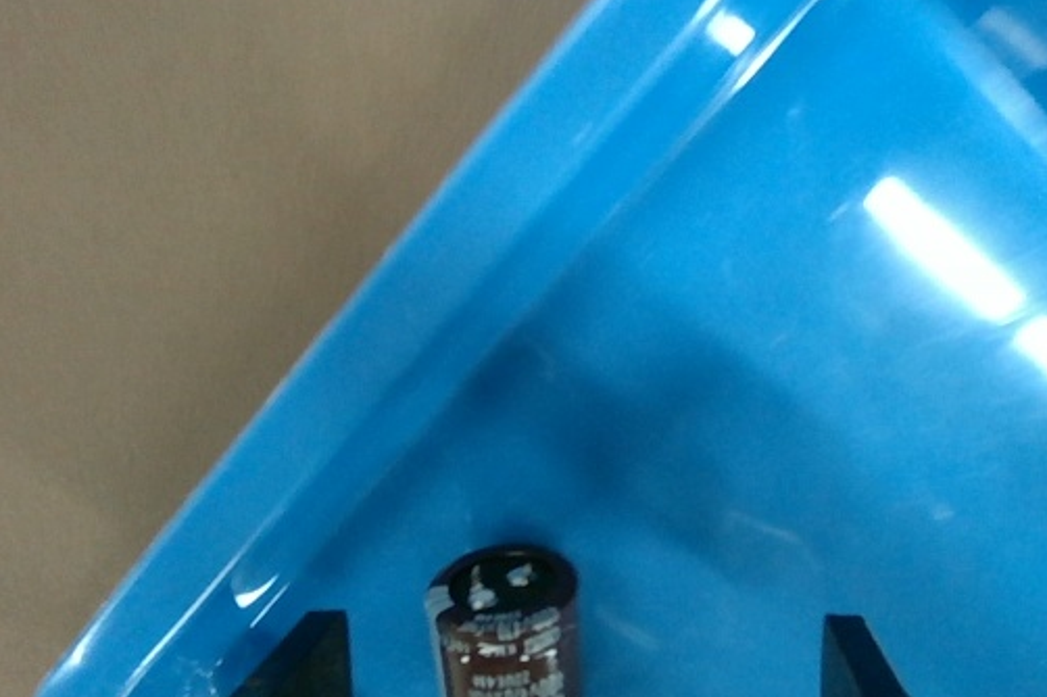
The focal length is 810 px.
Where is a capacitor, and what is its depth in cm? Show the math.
Location: (501, 604)
Opposite edges: (440, 683), (578, 676)
Size in pixels = √((578 − 440)² + (683 − 676)²) = 138 px
Real size ≈ 2.6 cm
Distance = focal length × real size / size in pixels = 810 × 2.6 / 138 = 15.3 cm
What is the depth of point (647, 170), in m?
0.14
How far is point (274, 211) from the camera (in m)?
0.15
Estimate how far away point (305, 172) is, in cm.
15.2
